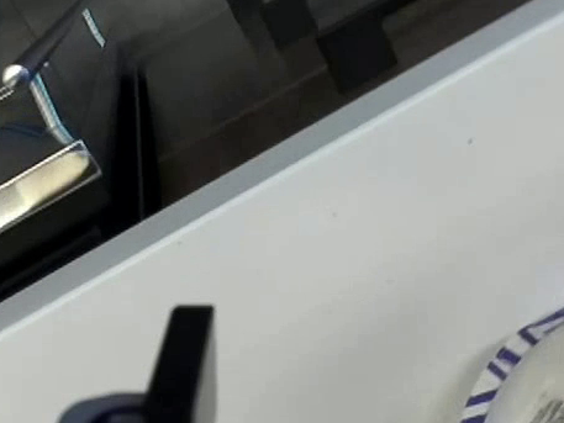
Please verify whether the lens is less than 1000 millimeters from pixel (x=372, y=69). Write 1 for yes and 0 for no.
1

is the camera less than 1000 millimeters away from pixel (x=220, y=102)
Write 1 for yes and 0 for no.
1

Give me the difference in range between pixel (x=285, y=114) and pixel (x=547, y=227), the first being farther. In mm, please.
Approximately 118 millimeters.

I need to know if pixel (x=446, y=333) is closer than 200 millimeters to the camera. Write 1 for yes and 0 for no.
0

